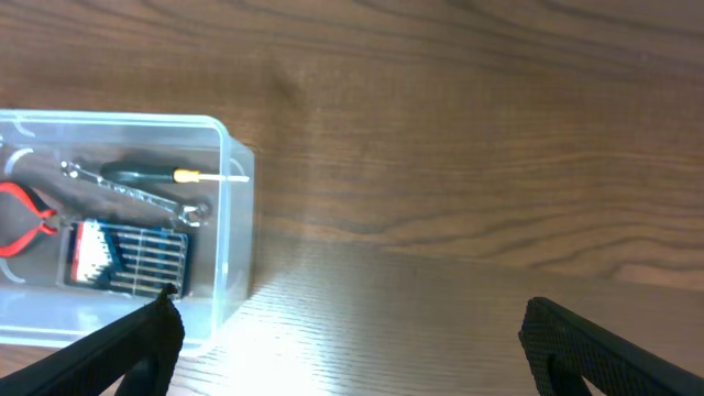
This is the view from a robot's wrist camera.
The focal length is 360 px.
For the fingertips to be even with the container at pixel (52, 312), the arm must advance 20.8 cm.
For the fingers to line up with the container, the hand should shift 30.8 cm left.
